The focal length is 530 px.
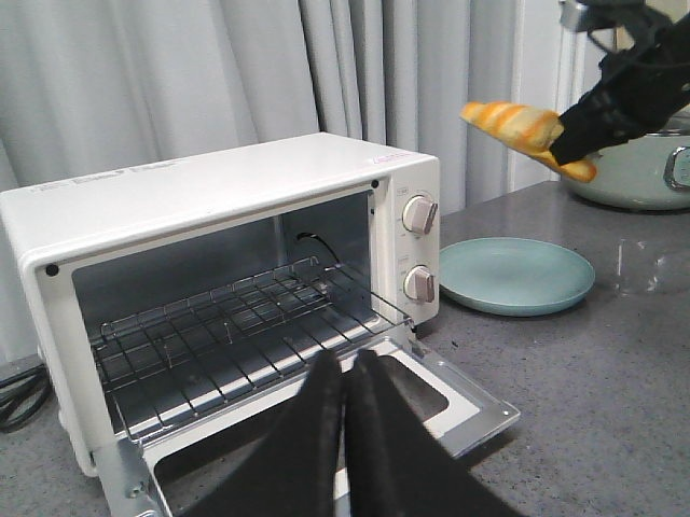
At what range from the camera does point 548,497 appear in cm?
38.7

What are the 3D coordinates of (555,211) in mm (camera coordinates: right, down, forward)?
(366, -45, 930)

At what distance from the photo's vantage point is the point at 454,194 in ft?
3.255

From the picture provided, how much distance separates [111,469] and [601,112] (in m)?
0.471

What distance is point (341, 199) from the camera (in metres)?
0.552

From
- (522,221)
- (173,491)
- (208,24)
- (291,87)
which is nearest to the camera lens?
(173,491)

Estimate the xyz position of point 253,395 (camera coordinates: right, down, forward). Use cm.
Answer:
(-7.7, 13.4, 44.9)

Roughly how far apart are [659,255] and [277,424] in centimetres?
79.0

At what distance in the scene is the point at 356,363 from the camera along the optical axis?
0.104 m

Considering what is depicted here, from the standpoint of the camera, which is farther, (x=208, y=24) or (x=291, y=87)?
(x=291, y=87)

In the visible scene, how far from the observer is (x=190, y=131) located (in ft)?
2.170

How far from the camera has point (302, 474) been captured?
2.68 inches

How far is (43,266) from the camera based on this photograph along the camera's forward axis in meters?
0.336

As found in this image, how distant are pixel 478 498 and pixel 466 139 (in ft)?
3.113

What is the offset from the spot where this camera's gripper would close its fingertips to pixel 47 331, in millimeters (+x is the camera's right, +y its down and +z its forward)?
(-193, 28, 232)

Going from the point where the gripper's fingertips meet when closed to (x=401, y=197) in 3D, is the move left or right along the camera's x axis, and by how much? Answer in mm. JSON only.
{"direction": "right", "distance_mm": 52}

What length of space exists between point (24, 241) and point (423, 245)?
1.107ft

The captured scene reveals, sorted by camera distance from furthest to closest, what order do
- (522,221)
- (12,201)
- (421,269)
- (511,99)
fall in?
(511,99), (522,221), (421,269), (12,201)

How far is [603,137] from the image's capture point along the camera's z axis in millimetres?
464

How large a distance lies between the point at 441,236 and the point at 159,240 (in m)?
0.565

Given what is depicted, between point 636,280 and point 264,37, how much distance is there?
0.578 meters

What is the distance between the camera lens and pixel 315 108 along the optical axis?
790 mm

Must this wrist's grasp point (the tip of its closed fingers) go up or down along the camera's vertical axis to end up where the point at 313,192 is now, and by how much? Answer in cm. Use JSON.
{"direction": "up", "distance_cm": 7.0}

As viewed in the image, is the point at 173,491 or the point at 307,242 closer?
the point at 173,491

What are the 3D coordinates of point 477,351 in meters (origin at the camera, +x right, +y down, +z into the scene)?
(0.138, 0.120, 0.559)

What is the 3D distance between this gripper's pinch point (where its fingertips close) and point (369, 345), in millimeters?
402

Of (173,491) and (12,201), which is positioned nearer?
(173,491)
